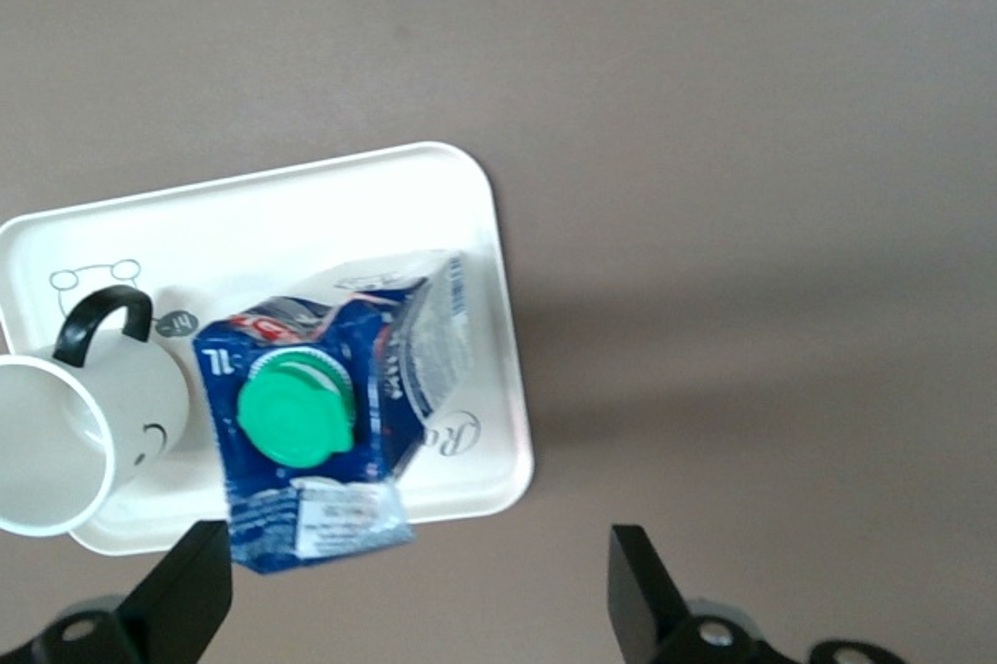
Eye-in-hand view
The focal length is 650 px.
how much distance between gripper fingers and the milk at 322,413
4.2 cm
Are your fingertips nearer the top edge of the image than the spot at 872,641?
yes
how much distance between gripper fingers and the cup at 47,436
30.1 cm
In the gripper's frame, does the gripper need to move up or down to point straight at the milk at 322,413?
up
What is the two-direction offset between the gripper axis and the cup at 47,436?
left 22.6 cm / down 3.6 cm
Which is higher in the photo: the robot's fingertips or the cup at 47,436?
the cup at 47,436
